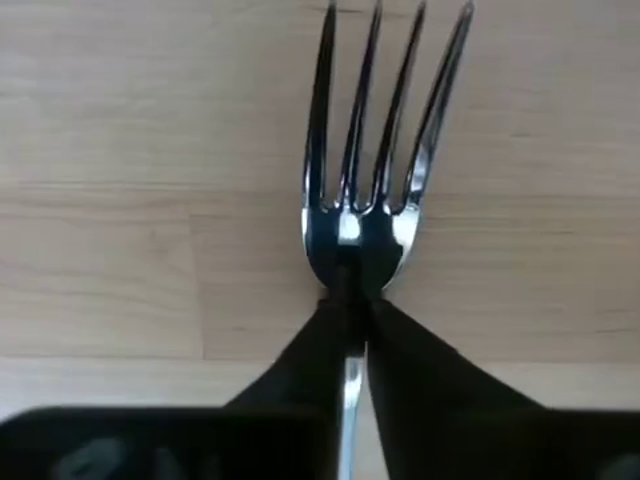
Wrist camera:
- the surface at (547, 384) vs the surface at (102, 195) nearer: The surface at (102, 195)
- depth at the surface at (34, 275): 3.2 inches
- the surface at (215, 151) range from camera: 3.0 inches
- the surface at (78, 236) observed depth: 3.2 inches
